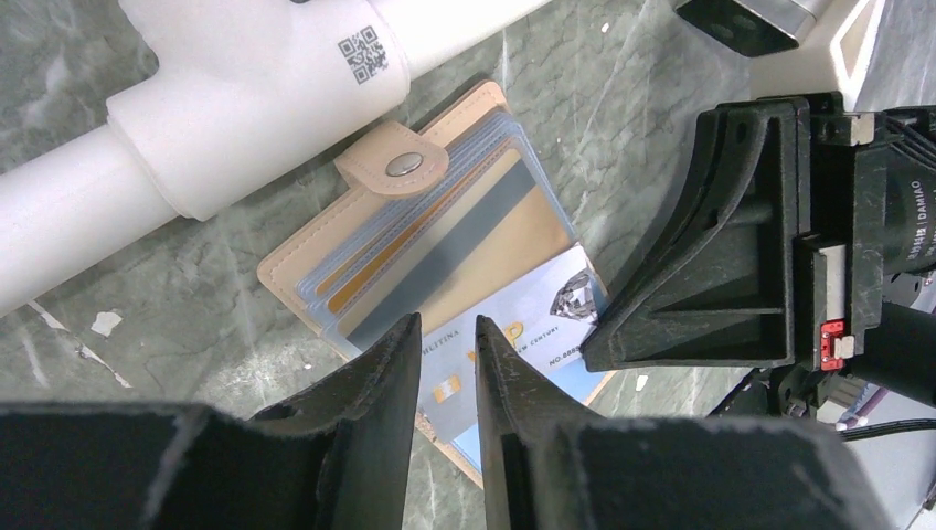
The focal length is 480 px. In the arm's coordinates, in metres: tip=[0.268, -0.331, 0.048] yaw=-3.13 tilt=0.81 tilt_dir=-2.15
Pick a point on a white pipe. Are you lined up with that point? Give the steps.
White pipe: pixel (258, 94)
Going straight down, the gripper lands at: (421, 306)
Error right in the picture ≈ -0.049 m
Error up in the picture ≈ 0.066 m
Picture right, in the arm's axes = (cos(yaw), sin(yaw)) = (cos(-3.13), sin(-3.13)) = (-1.000, -0.012)
Picture up, in the arm's axes = (-sin(yaw), cos(yaw)) = (0.012, -1.000)
Move = error right × picture right + error up × picture up = -0.049 × (-1.000, -0.012) + 0.066 × (0.012, -1.000) = (0.050, -0.065) m
New position = tip + move = (0.268, -0.331) + (0.050, -0.065) = (0.318, -0.396) m
Length of the move = √(0.050² + (-0.065)²) = 0.082 m
Lined up (within 0.02 m)? 0.082 ≥ 0.02, so no
